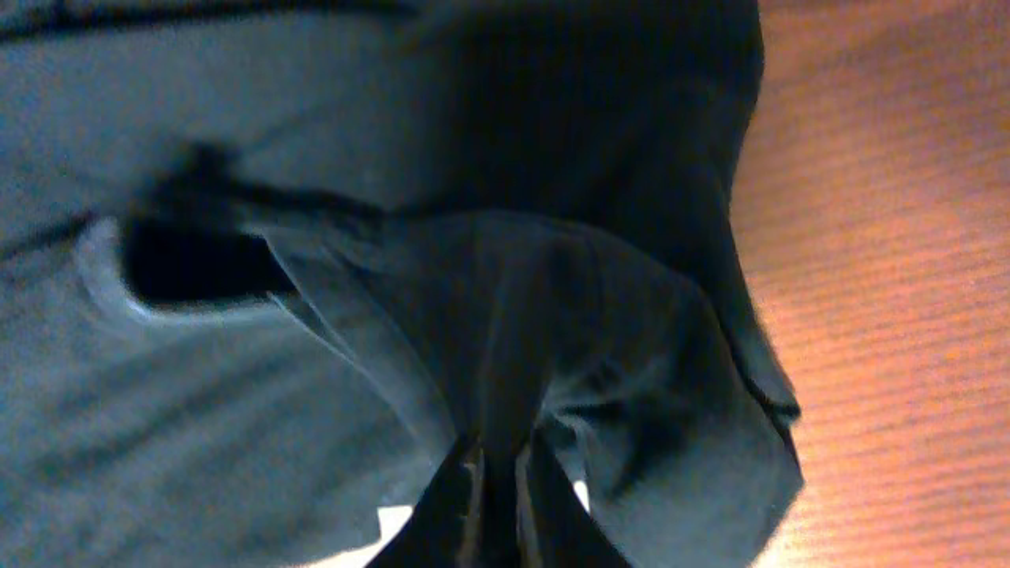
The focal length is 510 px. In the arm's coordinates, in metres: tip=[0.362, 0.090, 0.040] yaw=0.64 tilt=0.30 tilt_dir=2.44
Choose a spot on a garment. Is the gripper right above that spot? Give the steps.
Garment: pixel (212, 448)
Where the gripper would land: (512, 385)
Gap right in the image ≈ -0.087 m
Gap up in the image ≈ -0.021 m
Image right, in the arm's axes = (cos(yaw), sin(yaw)) = (cos(0.64), sin(0.64)) = (0.802, 0.597)
Image up, in the arm's axes = (-sin(yaw), cos(yaw)) = (-0.597, 0.802)
Move = gap right × image right + gap up × image up = -0.087 × (0.802, 0.597) + (-0.021) × (-0.597, 0.802) = (-0.057, -0.069) m
Goal = tip + move = (0.362, 0.090) + (-0.057, -0.069) = (0.305, 0.021) m
Length of the move = √((-0.057)² + (-0.069)²) = 0.089 m
Lined up (within 0.02 m)? 0.089 ≥ 0.02, so no
